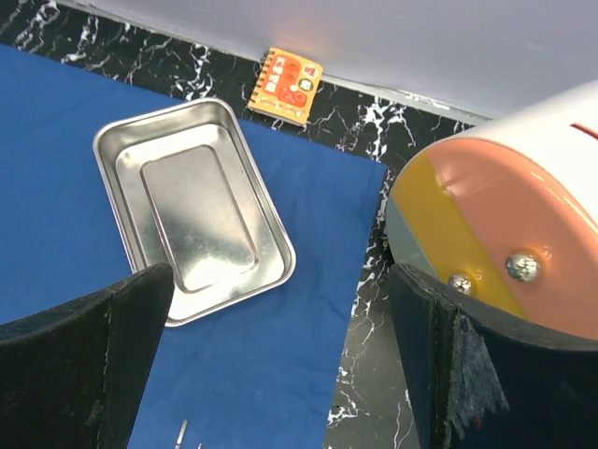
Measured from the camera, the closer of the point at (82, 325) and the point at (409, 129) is the point at (82, 325).
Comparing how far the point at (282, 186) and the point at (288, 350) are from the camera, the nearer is the point at (288, 350).
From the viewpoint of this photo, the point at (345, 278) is 16.9 inches away.
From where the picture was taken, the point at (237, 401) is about 14.7 inches away.
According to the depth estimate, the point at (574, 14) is 15.3 inches from the camera.
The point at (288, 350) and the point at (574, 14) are 18.6 inches apart.
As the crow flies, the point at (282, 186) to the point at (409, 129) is 8.2 inches.
